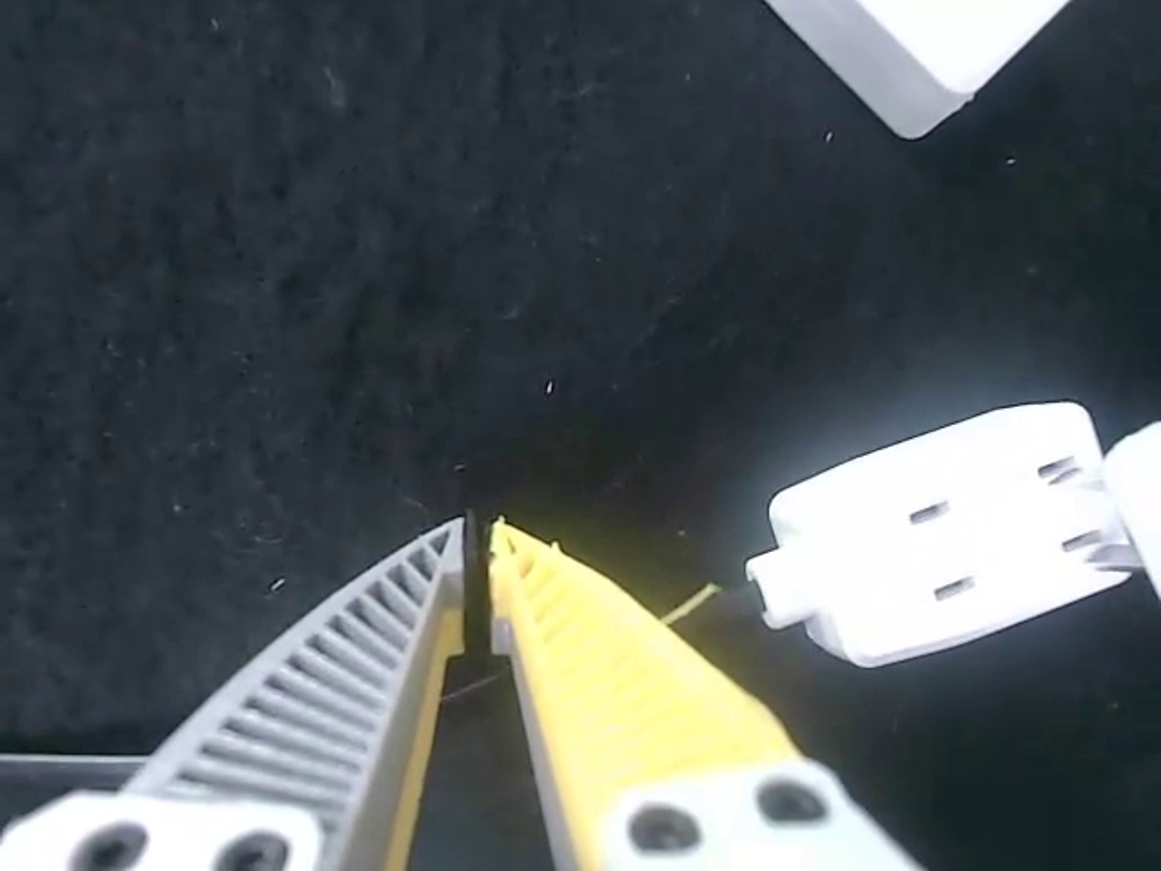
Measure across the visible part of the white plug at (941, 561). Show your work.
Real span ≈ 3.1 cm
Endpoints: (900, 443), (969, 640)
Span in the image = √((969 - 900)² + (640 - 443)²) = 209 px
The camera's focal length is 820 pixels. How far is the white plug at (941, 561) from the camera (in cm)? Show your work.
Distance = focal length × real span / span in the image = 820 × 3.1 / 209 = 12.2 cm
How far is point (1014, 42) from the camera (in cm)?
12.2
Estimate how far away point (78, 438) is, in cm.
12.6
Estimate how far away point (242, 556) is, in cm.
12.9
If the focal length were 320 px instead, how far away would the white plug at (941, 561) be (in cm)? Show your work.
Distance = focal length × real span / span in the image = 320 × 3.1 / 209 = 4.7 cm
